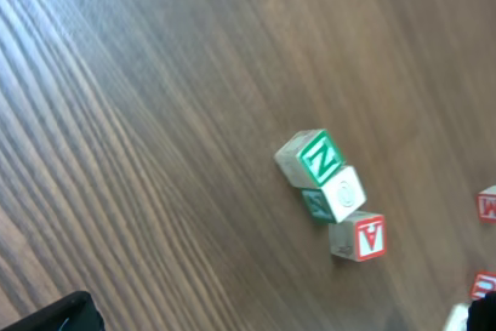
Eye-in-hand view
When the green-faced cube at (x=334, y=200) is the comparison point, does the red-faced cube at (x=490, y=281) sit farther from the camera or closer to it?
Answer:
farther
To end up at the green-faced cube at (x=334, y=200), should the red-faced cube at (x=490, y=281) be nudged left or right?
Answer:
left
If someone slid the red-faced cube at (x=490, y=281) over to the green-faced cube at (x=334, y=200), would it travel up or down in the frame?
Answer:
up
